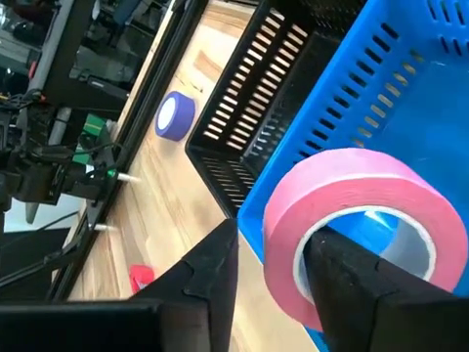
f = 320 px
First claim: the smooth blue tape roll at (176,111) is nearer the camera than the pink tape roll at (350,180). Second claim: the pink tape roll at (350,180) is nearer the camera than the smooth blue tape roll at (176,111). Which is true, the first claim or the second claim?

The second claim.

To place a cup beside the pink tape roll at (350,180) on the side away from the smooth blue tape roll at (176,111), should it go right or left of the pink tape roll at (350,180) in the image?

Right.

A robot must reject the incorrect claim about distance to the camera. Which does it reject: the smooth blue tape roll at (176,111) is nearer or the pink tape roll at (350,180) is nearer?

The smooth blue tape roll is nearer.

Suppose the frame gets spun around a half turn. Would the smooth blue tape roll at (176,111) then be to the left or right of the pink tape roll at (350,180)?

Right.

